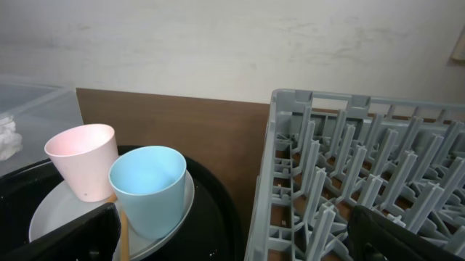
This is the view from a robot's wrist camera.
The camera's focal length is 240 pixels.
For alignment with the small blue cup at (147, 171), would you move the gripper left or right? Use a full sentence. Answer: For alignment with the small blue cup at (147, 171), the direction of travel is left.
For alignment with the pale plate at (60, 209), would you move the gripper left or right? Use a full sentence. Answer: For alignment with the pale plate at (60, 209), the direction of travel is left.
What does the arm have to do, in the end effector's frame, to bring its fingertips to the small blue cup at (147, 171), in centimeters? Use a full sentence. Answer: The fingertips will meet the small blue cup at (147, 171) after a gripper-frame move of 9.8 centimeters left, 8.9 centimeters down and 16.0 centimeters forward.
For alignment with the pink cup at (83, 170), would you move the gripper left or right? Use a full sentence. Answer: For alignment with the pink cup at (83, 170), the direction of travel is left.
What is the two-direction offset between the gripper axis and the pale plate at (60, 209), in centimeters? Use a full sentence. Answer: Aligning the claw with the pale plate at (60, 209) in the end effector's frame takes 21.6 centimeters left and 14.3 centimeters down.
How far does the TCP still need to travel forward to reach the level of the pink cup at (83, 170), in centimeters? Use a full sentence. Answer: To be level with the pink cup at (83, 170), the gripper must still advance 15.4 centimeters.
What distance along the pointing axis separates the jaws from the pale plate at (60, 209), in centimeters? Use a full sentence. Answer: In the gripper's forward direction, the gap from the tips to the pale plate at (60, 209) measures 15.4 centimeters.
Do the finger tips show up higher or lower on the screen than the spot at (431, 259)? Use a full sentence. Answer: In the camera image, the finger tips appear higher than the spot at (431, 259).
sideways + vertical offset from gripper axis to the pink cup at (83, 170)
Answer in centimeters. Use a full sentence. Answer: In the tool frame, pointing the fingers straight at the pink cup at (83, 170) calls for a shift of 17.2 centimeters left and 8.5 centimeters down.
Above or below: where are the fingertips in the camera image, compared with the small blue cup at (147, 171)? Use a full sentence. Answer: In the camera image, the fingertips are below the small blue cup at (147, 171).
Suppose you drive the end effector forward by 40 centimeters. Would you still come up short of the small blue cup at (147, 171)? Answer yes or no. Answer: No
